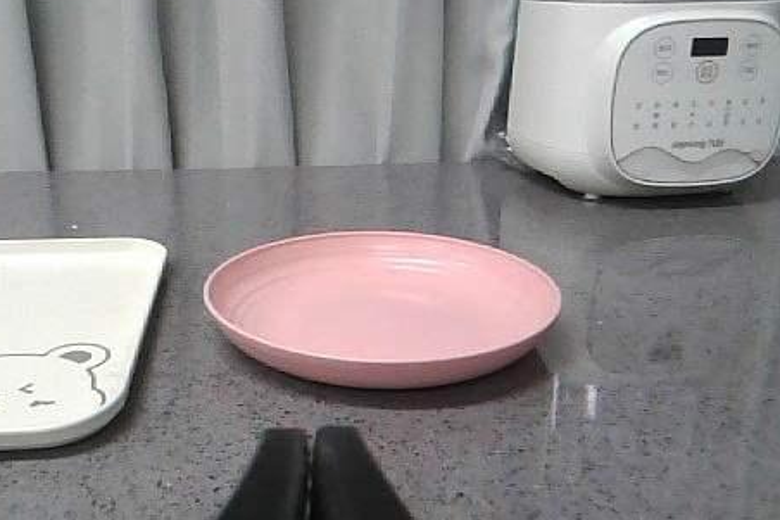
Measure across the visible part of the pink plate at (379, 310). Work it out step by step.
True span ~ 18.6 cm
Opposite edges: (209, 310), (558, 310)
Span in pixels = 558 - 209 = 349 px
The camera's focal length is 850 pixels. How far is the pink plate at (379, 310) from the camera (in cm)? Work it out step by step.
Distance = focal length * true span / span in pixels = 850 * 18.6 / 349 = 45.3 cm
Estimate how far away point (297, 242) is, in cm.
55.7
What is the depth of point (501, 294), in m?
0.502
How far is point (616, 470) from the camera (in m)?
0.356
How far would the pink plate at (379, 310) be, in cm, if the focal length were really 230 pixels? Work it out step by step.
Distance = focal length * true span / span in pixels = 230 * 18.6 / 349 = 12.3 cm
